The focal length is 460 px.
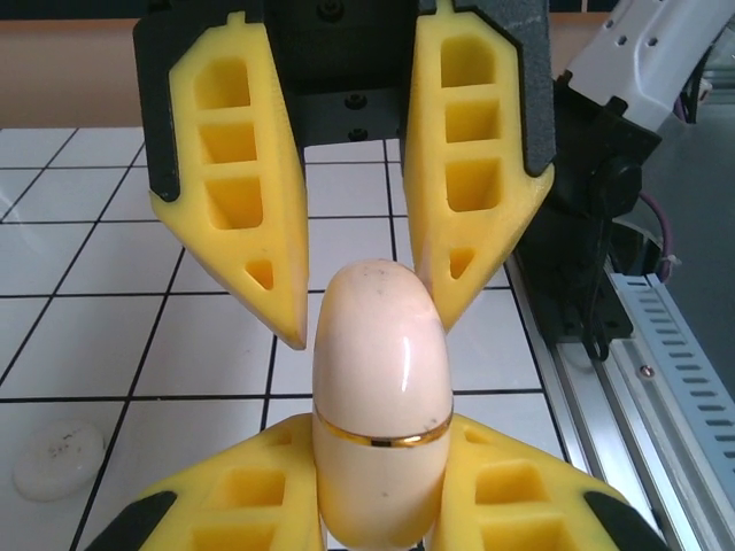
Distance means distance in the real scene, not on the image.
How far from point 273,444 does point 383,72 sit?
10.4 cm

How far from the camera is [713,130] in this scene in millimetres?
590

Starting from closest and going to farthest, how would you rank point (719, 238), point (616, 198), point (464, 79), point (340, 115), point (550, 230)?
point (464, 79), point (340, 115), point (616, 198), point (550, 230), point (719, 238)

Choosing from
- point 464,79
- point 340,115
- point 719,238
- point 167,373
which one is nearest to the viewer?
point 464,79

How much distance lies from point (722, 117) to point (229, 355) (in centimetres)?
70.3

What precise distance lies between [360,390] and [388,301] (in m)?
0.015

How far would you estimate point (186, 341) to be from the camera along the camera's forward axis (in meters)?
0.358

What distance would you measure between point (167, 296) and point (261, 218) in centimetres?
32.7

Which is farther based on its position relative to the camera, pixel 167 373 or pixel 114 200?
pixel 114 200

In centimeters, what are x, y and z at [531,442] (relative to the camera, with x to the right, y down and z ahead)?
(11.0, 10.9, 30.0)

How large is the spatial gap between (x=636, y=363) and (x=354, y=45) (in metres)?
0.328

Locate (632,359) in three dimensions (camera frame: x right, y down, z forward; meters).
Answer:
(0.202, 0.062, 0.342)

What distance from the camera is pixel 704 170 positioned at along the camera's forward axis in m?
0.528

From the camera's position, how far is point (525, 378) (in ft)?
1.094

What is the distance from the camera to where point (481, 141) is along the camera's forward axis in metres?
0.089

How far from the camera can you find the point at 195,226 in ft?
0.287

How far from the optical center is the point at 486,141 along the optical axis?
0.291 feet

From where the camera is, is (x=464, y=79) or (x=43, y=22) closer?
(x=464, y=79)

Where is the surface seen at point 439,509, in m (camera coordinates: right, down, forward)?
(0.011, 0.035, 0.069)

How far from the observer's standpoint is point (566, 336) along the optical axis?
352 mm

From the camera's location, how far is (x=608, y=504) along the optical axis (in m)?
0.059

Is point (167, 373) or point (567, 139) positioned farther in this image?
point (167, 373)

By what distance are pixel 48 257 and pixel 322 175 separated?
28.3 cm
